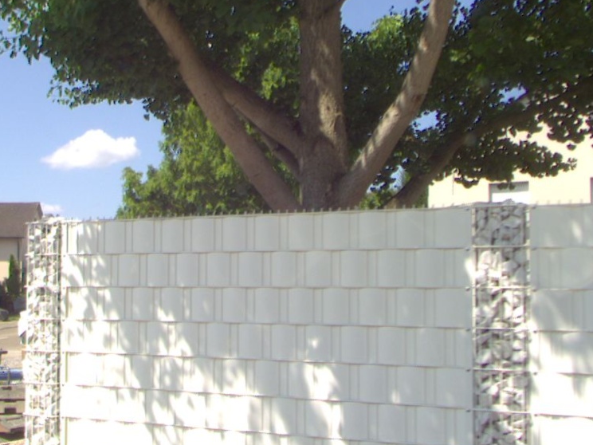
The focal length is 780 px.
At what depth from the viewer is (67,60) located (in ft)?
15.3

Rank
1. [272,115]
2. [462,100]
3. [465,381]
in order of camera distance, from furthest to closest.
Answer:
[462,100]
[272,115]
[465,381]

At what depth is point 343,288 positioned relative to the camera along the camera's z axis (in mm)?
4422

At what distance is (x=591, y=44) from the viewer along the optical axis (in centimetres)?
623

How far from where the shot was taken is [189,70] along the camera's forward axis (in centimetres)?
486

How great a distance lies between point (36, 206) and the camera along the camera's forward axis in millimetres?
71884

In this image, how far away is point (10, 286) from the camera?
182 ft

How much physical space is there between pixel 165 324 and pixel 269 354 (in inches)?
26.8

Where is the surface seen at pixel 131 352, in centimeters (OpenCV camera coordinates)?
(-102, 77, 471)

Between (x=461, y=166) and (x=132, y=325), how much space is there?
11.9ft

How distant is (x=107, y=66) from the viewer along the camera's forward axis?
15.9ft

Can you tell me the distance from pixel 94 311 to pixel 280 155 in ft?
7.65

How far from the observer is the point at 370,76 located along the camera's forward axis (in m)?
8.94

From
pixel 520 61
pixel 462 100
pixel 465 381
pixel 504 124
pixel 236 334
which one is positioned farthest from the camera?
pixel 462 100

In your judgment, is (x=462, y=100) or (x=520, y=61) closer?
(x=520, y=61)

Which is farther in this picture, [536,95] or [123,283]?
[536,95]

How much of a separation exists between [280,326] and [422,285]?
0.81 m

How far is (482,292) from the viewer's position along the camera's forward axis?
419 centimetres

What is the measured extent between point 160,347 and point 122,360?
0.90 ft

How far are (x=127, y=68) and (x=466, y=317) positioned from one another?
243cm

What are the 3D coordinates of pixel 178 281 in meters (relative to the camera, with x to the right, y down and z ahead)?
(-0.72, 0.35, 4.68)

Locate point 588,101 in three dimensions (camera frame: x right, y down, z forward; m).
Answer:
(2.26, -0.90, 6.64)
